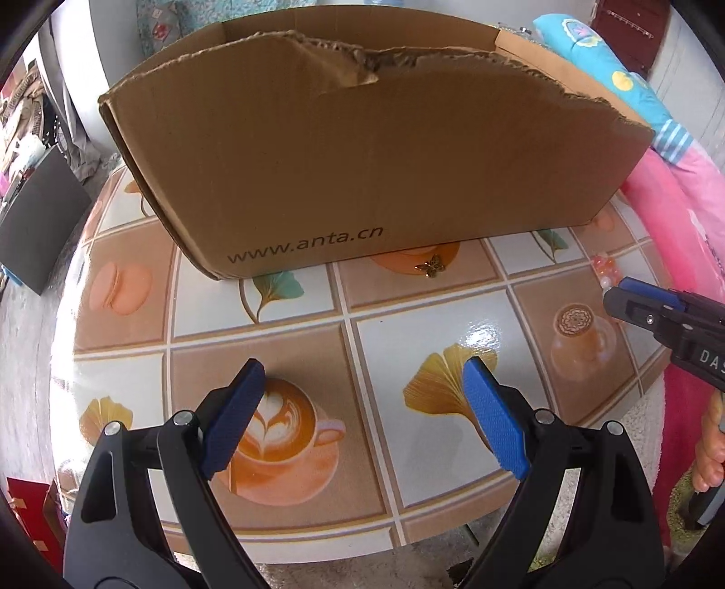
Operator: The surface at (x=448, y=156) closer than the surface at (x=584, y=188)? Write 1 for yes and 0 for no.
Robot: 1
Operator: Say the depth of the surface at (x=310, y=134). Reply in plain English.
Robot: I'd say 3.1 inches.
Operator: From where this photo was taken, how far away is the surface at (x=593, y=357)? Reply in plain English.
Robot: Its depth is about 5.1 inches.
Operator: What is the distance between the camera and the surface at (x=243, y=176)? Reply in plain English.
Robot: I'd estimate 3.3 inches.
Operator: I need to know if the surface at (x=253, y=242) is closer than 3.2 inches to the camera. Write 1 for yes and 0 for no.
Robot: 0
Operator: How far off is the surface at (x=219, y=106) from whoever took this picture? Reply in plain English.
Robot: Looks like 2.3 inches.
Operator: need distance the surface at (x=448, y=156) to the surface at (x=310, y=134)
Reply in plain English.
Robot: Close to 2.2 inches.
